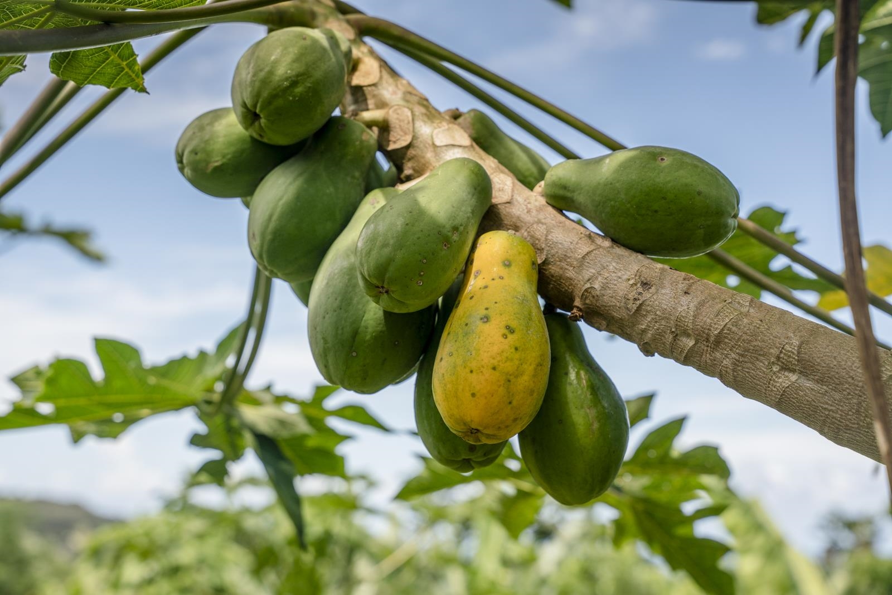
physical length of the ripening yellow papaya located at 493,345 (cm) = 17.2
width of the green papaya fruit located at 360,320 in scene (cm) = 11.5
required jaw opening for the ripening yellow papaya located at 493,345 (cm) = 8.7
